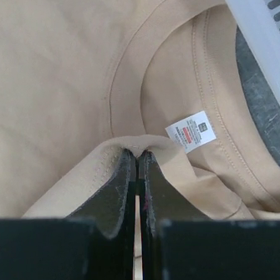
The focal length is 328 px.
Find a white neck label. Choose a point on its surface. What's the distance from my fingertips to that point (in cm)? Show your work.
Where the fingertips would meet: pixel (138, 158), depth ≈ 14.9 cm
White neck label: pixel (191, 131), depth ≈ 24.9 cm
Forward = object depth - fingertip depth = 24.9 - 14.9 = 10.0 cm
Right of the fingertips ≈ 3.9 cm
Down from the fingertips ≈ -0.6 cm
Distance = √(forward² + right² + down²) = √(10.0² + 3.9² + (-0.6)²) = 10.8 cm
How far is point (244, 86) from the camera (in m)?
0.246
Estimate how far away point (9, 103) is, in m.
0.253
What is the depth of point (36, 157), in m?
0.257
